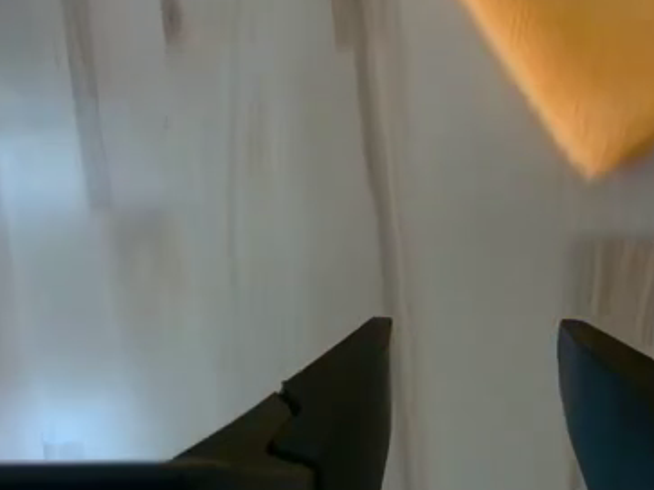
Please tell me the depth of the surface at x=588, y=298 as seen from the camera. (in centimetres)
16 centimetres
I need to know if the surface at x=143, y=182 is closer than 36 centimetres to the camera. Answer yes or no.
yes
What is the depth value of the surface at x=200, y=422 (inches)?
9 inches
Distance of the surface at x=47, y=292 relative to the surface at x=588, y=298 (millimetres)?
210 millimetres
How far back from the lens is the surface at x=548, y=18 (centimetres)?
15 centimetres
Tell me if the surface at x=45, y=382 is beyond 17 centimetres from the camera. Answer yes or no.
yes
